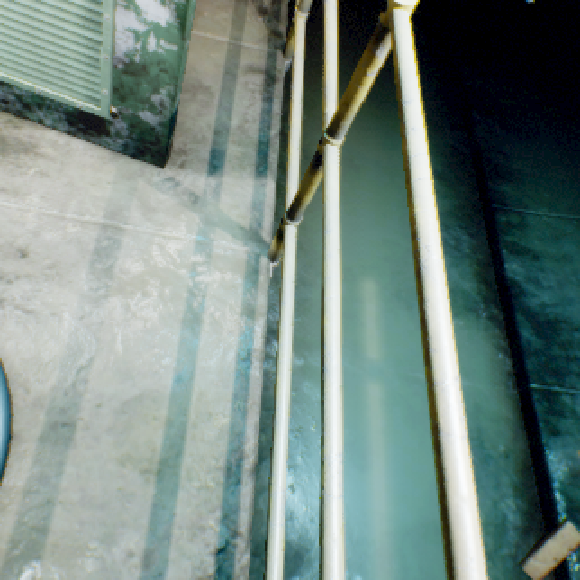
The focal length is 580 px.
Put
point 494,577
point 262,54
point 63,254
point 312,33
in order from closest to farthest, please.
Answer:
point 63,254 → point 262,54 → point 494,577 → point 312,33

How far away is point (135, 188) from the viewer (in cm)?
232

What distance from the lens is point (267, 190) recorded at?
2.50 m

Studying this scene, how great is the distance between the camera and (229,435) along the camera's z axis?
201 centimetres

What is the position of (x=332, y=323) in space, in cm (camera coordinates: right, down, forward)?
(10, 7, 145)

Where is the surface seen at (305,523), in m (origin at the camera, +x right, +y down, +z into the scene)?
(0.06, 1.06, 2.95)

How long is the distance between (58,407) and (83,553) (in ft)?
1.37

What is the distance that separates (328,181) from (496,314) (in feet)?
8.20

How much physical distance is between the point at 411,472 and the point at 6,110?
262 cm

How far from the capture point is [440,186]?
419 cm

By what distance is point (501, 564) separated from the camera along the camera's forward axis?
10.3 feet

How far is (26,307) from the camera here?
1.99 m

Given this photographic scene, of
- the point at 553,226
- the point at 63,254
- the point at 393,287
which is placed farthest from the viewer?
the point at 553,226

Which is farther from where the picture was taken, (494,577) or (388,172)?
(388,172)

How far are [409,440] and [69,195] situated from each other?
85.1 inches

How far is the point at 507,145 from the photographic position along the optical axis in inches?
173

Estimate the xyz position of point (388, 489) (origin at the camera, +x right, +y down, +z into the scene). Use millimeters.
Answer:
(476, 953, 3135)

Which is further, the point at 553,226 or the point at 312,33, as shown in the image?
the point at 312,33

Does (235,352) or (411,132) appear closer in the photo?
(411,132)

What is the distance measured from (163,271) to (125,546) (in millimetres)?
899

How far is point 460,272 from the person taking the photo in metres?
3.88

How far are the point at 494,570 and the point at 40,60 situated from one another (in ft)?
10.1

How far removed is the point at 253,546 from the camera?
2.84m
